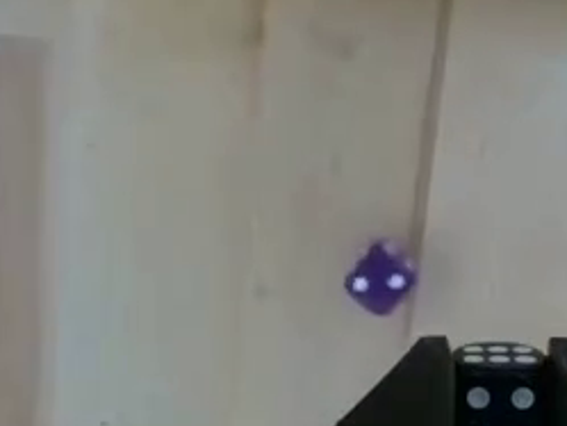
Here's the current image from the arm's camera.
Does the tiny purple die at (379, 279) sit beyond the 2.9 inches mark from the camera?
Yes.
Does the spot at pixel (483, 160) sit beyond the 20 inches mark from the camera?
No.
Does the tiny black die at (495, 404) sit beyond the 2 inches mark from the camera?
Yes.
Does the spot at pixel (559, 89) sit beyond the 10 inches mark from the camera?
No.
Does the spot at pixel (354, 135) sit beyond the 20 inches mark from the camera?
No.
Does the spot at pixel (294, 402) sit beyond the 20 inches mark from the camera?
No.
